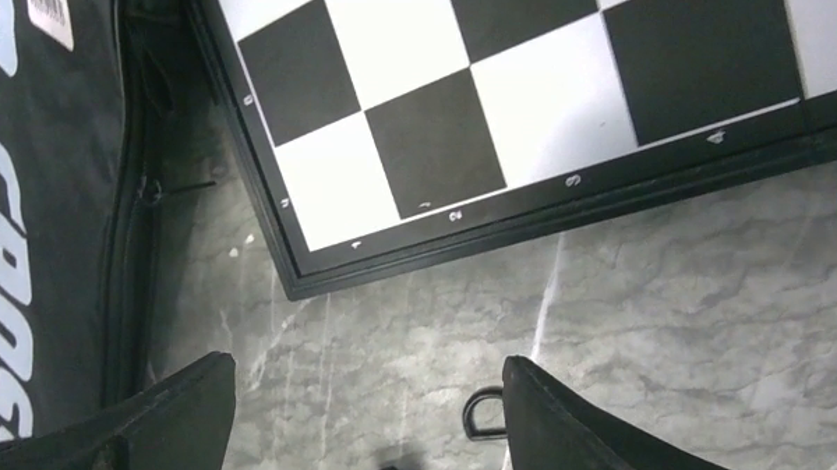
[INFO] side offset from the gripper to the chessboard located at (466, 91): right: 2.7 centimeters
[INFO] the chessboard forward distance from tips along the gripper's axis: 7.0 centimeters
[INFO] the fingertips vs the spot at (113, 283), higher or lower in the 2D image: lower
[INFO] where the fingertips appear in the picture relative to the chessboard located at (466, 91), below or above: below
